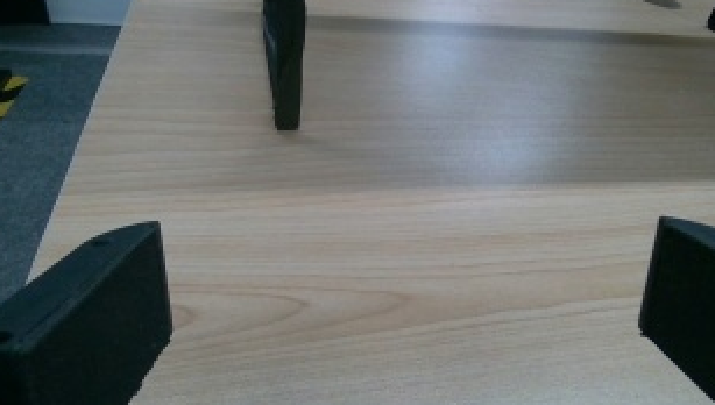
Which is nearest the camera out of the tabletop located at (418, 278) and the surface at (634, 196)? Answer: The tabletop located at (418, 278)
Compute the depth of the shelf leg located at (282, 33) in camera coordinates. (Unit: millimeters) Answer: 226 mm
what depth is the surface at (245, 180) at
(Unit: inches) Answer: 9.2 in
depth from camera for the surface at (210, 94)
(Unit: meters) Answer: 0.288 m
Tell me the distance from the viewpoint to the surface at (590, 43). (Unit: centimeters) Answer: 44.4 cm
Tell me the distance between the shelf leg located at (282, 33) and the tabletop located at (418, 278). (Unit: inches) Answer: 4.8 in
